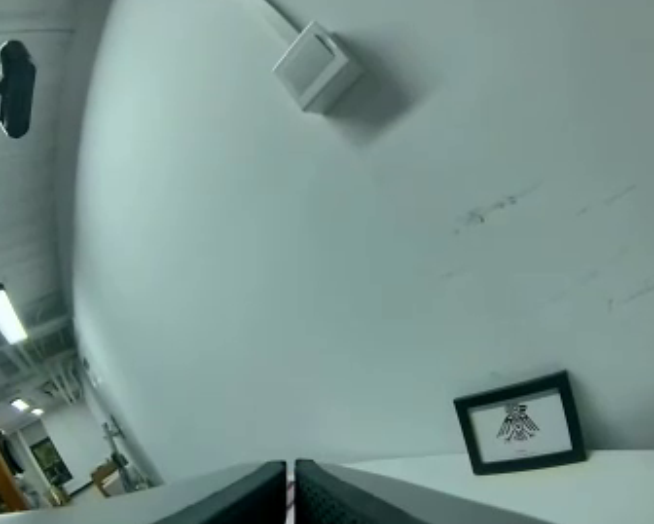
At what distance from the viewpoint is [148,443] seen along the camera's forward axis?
1749mm

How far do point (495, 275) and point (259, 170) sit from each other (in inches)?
15.34

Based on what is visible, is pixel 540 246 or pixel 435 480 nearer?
pixel 540 246

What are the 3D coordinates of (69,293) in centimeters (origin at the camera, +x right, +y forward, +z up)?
(-229.0, 203.9, -19.0)

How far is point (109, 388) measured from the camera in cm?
202.8

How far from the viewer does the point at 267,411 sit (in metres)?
0.664

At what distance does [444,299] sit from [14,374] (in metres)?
4.796

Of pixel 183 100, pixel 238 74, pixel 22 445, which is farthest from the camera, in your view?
pixel 22 445

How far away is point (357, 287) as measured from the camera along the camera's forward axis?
17.49 inches

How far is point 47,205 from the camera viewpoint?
152.3 cm

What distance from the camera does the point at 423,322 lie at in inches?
15.55

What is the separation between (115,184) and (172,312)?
48.8cm

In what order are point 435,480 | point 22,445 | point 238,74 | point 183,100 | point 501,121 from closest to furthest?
point 501,121 < point 435,480 < point 238,74 < point 183,100 < point 22,445

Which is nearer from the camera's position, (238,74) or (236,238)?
(238,74)

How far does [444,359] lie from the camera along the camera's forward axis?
386 mm

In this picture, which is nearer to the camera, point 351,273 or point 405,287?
point 405,287

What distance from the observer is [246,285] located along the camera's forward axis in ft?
1.932

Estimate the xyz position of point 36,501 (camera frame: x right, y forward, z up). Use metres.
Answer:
(-2.658, 1.330, -2.110)

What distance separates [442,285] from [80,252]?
185.7cm

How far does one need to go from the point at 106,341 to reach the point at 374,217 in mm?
1988

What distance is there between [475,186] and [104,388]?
3362 millimetres

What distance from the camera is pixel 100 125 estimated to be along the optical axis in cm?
83.3

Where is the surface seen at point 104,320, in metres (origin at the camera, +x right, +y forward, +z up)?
(-1.322, 1.429, -0.307)
